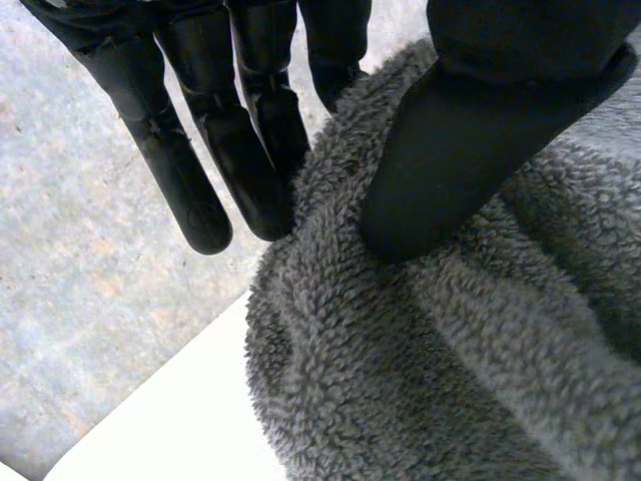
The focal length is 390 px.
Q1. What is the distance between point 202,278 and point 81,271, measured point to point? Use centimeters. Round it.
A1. 17 cm

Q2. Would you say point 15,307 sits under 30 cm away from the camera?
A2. no

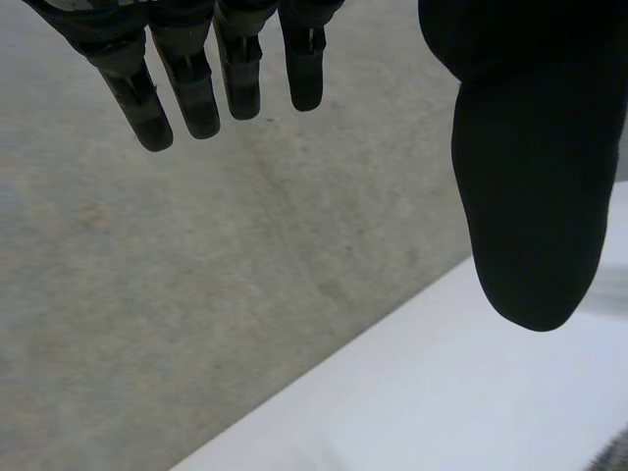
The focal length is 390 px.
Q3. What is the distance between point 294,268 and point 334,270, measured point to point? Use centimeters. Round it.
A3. 8 cm

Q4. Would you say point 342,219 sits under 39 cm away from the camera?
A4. no

